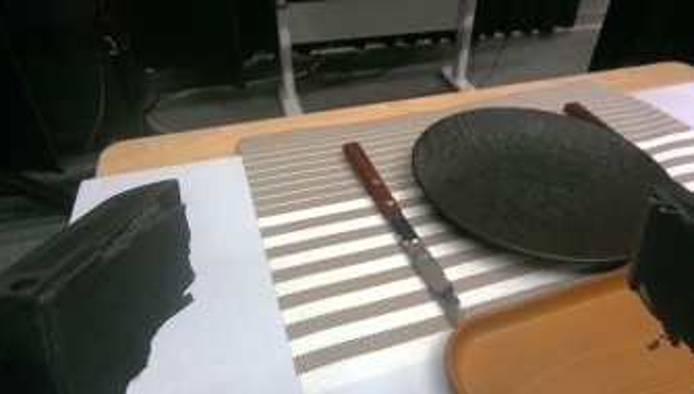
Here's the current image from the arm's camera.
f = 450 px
Tell me how far into the scene the knife at (x=398, y=224) sits, measured from the camera.
Roughly 33.5 cm.
How far does the camera sit from the spot at pixel (x=131, y=9)?
It's about 169.5 cm away.
Range to the spot at pixel (x=394, y=86)?
Depth: 205.4 cm.
How far into the scene is the spot at pixel (x=344, y=320), counting from the camera?
It's 27.8 cm away.
What depth does the camera see the spot at pixel (x=54, y=1) at?
I'd estimate 117.8 cm.
How far away from the viewer does the spot at pixel (x=257, y=173) sit?
The depth is 40.2 cm.
